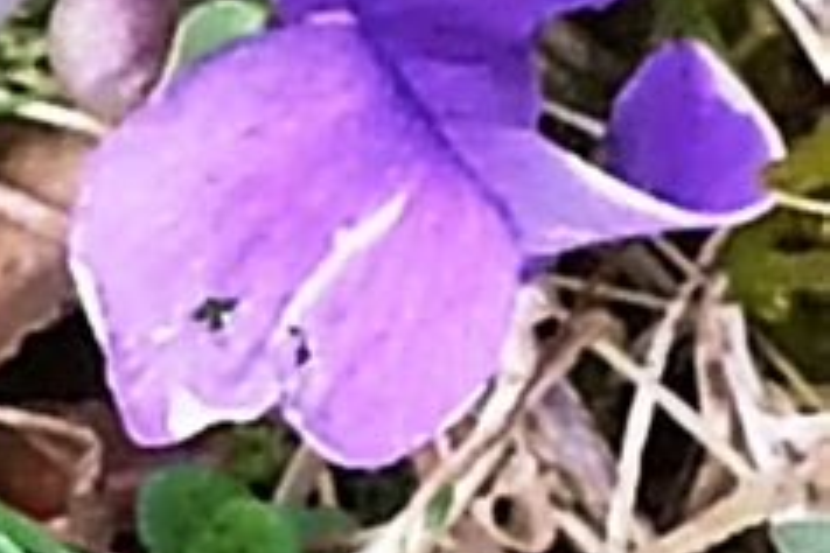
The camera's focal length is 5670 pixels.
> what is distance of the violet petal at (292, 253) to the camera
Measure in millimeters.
130 mm
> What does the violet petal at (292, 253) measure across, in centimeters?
1.0 cm
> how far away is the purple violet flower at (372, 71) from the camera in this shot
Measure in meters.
0.132 m
